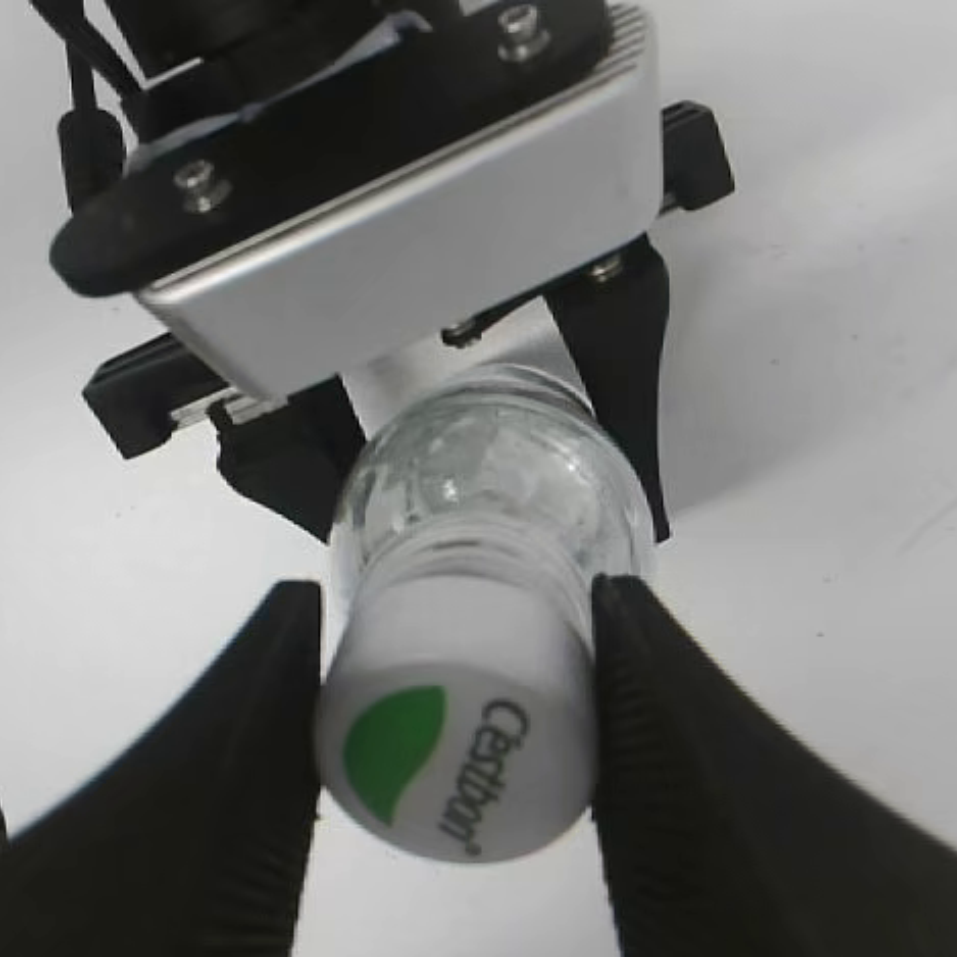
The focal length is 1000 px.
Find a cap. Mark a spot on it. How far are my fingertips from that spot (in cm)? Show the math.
Where the fingertips would meet: pixel (460, 662), depth ≈ 12.1 cm
Cap: pixel (458, 715), depth ≈ 10.2 cm
Ahead = object depth - fingertip depth = 10.2 - 12.1 = -1.9 cm
Right of the fingertips ≈ 0.0 cm
Down from the fingertips ≈ 0.1 cm
Total distance = √(ahead² + right² + down²) = √((-1.9)² + 0.0² + 0.1²) = 1.9 cm
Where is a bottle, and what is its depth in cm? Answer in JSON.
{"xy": [476, 766], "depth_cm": 10.2}
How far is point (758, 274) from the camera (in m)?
0.265
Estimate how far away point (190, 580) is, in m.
0.294
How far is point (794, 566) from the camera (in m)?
0.275
